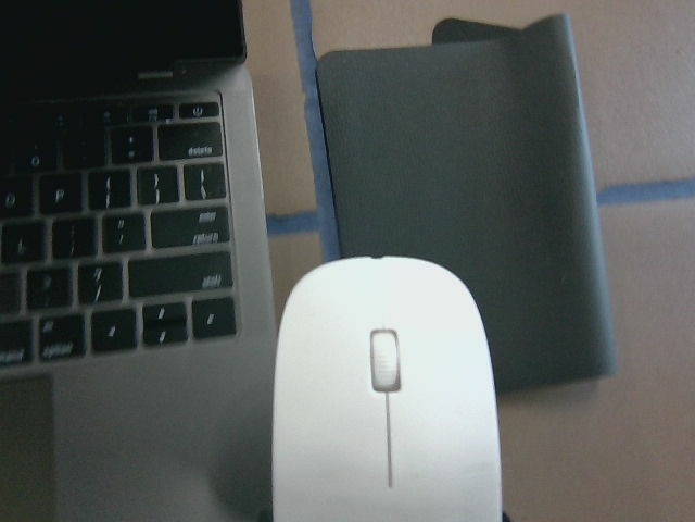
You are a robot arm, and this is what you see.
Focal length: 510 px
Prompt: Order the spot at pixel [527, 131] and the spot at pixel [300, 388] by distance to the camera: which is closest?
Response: The nearer one is the spot at pixel [300, 388].

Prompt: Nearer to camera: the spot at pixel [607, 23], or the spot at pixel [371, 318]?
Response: The spot at pixel [371, 318] is closer.

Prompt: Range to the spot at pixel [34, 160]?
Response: Roughly 21.1 cm.

